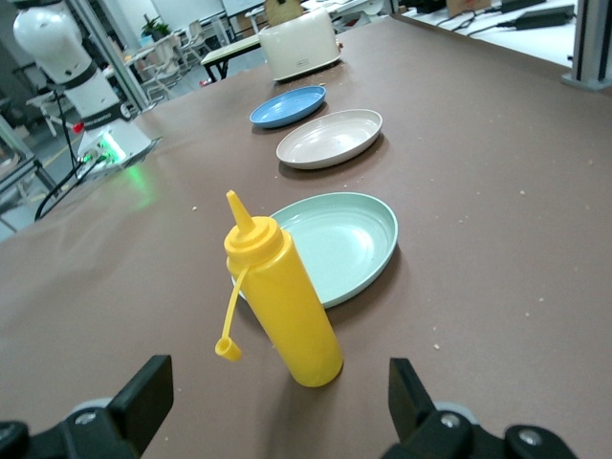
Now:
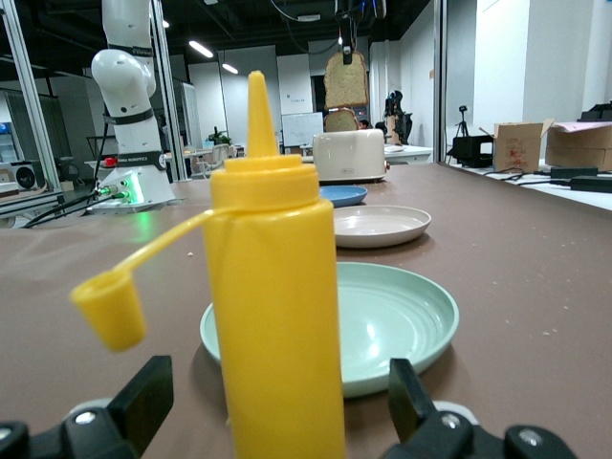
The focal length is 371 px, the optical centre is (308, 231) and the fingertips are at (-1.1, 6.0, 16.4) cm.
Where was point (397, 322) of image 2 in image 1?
[361, 237]
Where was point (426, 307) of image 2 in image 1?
[379, 221]
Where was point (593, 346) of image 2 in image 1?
[488, 225]
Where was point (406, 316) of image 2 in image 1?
[366, 231]
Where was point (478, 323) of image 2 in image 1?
[417, 222]
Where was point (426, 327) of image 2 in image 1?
[381, 236]
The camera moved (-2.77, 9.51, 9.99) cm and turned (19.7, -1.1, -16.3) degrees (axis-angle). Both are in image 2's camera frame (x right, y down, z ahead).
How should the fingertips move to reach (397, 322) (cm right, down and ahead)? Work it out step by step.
In image 1: (361, 237)
Lens distortion: small
With the camera's turn undone = (361, 237) rotated by (-19.7, 1.1, 16.3) degrees = (349, 387)
Parallax in y = 387 − 322 = 65 px
Pixels from centre = 387 − 231 = 156 px
Depth = (focal length × move down − pixels from centre × move ahead) / parallax = (371 × 9.51 − 156 × 9.99) / 65 = (3528.21 − 1558.44) / 65 = 1969.77 / 65 = 30.3 cm
Right of the camera = (x − centre x) × depth / focal length = (397 − 308) × 30.3 / 371 = 7.3 cm
Down from the camera = (y − centre y) × depth / focal length = (322 − 231) × 30.3 / 371 = 7.4 cm
Offset = (right, down, depth) − fingertips = (7.3, 7.4, 30.3) − (-1.1, 6.0, 16.4) = (8.4, 1.4, 13.9) cm
If I closed now, would that point be between the fingertips? no
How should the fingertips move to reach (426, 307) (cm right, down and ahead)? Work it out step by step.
In image 1: (379, 221)
Lens distortion: small
With the camera's turn undone = (379, 221) rotated by (-19.7, 1.1, 16.3) degrees = (372, 375)
Parallax in y = 375 − 307 = 68 px
Pixels from centre = 375 − 231 = 144 px
Depth = (focal length × move down − pixels from centre × move ahead) / parallax = (371 × 9.51 − 144 × 9.99) / 68 = (3528.21 − 1438.56) / 68 = 2089.65 / 68 = 30.7 cm
Right of the camera = (x − centre x) × depth / focal length = (426 − 308) × 30.7 / 371 = 9.8 cm
Down from the camera = (y − centre y) × depth / focal length = (307 − 231) × 30.7 / 371 = 6.3 cm
Offset = (right, down, depth) − fingertips = (9.8, 6.3, 30.7) − (-1.1, 6.0, 16.4) = (10.9, 0.3, 14.3) cm
If I closed now, would that point be between the fingertips? no
